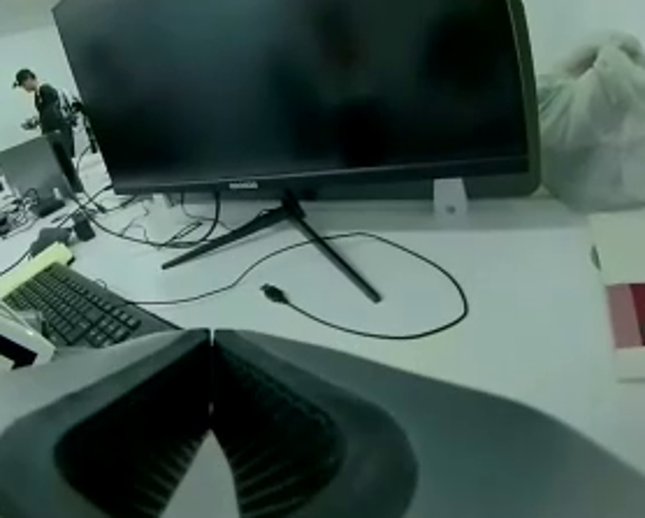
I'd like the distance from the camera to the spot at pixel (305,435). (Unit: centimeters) around 8.2 cm
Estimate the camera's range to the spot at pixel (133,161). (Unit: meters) around 0.478 m
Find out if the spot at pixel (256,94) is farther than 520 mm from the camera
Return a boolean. false
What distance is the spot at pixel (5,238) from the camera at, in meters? around 0.794 m
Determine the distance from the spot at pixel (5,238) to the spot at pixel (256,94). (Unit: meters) around 0.995 m
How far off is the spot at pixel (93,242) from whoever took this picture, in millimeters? around 637 mm
